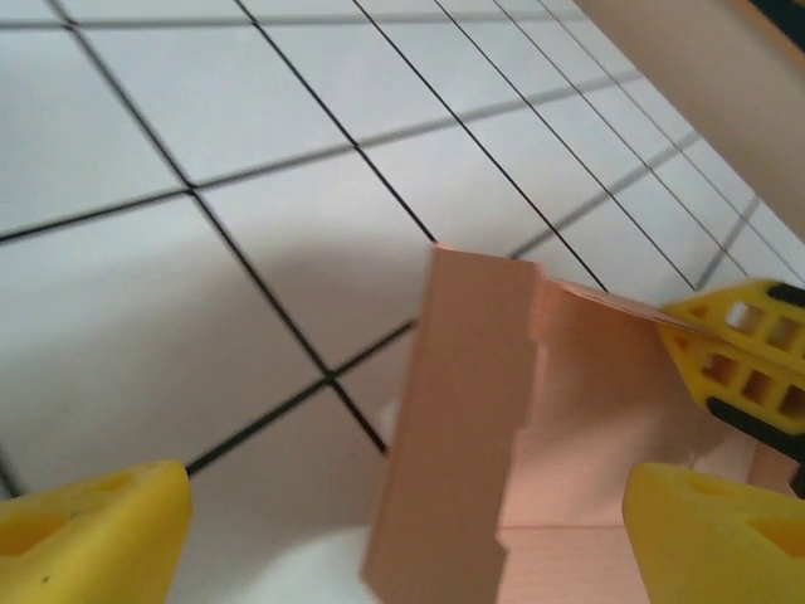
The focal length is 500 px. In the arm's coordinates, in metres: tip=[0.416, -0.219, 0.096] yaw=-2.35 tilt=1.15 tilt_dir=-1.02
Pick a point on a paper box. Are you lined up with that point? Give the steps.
Paper box: at (493, 428)
Going straight down, the gripper lands at: (280, 557)
Error right in the picture ~ 0.023 m
Error up in the picture ~ 0.015 m
Picture right, in the arm's axes = (cos(yaw), sin(yaw)) = (cos(-2.35), sin(-2.35)) = (-0.703, -0.711)
Picture up, in the arm's axes = (-sin(yaw), cos(yaw)) = (0.711, -0.703)
Move = error right * picture right + error up * picture up = 0.023 * (-0.703, -0.711) + 0.015 * (0.711, -0.703) = (-0.006, -0.027) m
Goal = tip + move = (0.416, -0.219) + (-0.006, -0.027) = (0.410, -0.246) m
Length of the move = sqrt((-0.006)**2 + (-0.027)**2) = 0.028 m
Lined up (within 0.02 m)? 0.028 >= 0.02, so no
